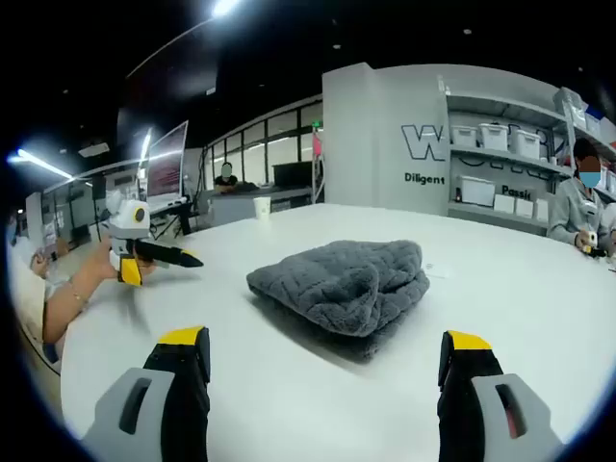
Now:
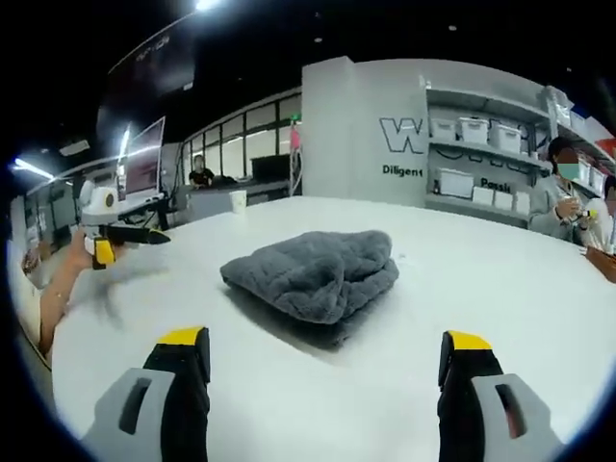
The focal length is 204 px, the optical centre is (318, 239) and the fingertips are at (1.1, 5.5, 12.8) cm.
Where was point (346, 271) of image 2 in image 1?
[380, 283]
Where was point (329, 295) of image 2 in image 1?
[364, 306]
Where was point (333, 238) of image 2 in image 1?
[363, 247]
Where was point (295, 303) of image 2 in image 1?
[330, 315]
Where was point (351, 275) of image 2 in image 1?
[384, 287]
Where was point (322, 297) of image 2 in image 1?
[358, 309]
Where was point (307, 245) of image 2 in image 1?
[339, 255]
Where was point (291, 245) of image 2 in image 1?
[321, 255]
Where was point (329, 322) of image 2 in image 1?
[363, 335]
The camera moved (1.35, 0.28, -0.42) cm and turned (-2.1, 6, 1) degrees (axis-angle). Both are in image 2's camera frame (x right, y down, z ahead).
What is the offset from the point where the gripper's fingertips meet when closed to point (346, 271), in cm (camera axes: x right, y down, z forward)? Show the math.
Match in image 1: (380, 283)
Lens distortion: too large to triangulate
Depth by eye ≈ 21.4 cm
Right of the camera = (x - centre x) * depth / focal length = (346 - 318) * 21.4 / 204 = 2.9 cm
Down from the camera = (y - centre y) * depth / focal length = (271 - 239) * 21.4 / 204 = 3.4 cm
Offset = (right, down, depth) - fingertips = (2.9, 3.4, 21.4) - (1.1, 5.5, 12.8) = (1.8, -2.1, 8.6) cm
Is that point where the fingertips would close? no
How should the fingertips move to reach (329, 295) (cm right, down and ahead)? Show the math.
Match in image 1: (364, 306)
Lens distortion: too large to triangulate
Depth by eye ≈ 17.3 cm
Right of the camera = (x - centre x) * depth / focal length = (329 - 318) * 17.3 / 204 = 0.9 cm
Down from the camera = (y - centre y) * depth / focal length = (295 - 239) * 17.3 / 204 = 4.7 cm
Offset = (right, down, depth) - fingertips = (0.9, 4.7, 17.3) - (1.1, 5.5, 12.8) = (-0.2, -0.8, 4.5) cm
Is that point where the fingertips would close? no
